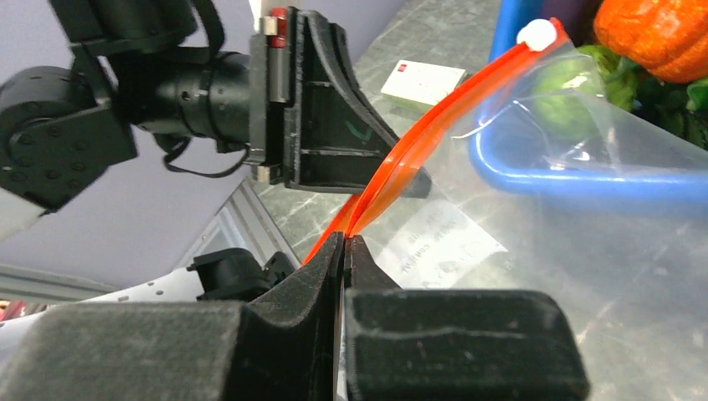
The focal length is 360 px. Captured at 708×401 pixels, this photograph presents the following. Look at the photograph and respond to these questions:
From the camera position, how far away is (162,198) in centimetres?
59.9

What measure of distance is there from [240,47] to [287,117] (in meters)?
0.396

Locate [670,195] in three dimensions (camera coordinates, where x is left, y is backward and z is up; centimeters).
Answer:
(-18.1, -21.0, 0.2)

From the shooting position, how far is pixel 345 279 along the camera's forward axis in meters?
0.097

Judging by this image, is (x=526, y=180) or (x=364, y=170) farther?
(x=526, y=180)

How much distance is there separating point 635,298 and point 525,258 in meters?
0.090

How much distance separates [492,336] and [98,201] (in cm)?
65.6

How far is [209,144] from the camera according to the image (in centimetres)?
59.2

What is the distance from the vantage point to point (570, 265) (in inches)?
12.95

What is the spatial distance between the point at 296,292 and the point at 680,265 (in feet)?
1.110

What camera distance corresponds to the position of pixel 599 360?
291 mm

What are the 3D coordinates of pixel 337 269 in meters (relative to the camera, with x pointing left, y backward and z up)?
(0.007, -0.110, -0.021)

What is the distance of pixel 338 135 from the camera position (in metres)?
0.218

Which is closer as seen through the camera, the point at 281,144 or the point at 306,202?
the point at 281,144

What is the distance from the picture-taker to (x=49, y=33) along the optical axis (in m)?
0.414

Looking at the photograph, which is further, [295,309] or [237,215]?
[237,215]

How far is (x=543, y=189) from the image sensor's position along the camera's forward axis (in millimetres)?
247

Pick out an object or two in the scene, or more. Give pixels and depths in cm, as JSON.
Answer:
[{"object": "orange pumpkin", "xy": [659, 34], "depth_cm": 21.1}, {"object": "white slider", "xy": [534, 34], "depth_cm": 17.9}]
